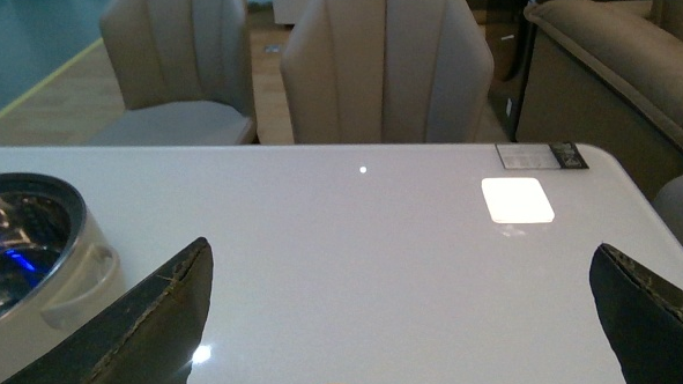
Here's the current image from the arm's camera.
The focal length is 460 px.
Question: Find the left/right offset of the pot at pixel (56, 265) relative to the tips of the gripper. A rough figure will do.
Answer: 26 cm left

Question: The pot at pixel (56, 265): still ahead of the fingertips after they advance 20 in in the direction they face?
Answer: no

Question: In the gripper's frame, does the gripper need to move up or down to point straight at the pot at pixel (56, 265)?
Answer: down

